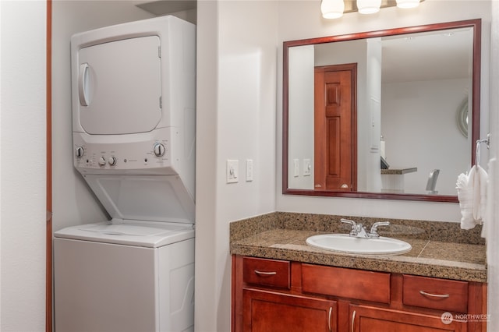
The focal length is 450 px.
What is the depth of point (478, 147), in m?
1.919
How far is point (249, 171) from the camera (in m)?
2.418
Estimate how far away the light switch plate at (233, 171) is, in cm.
225.4
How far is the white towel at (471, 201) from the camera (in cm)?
185.3
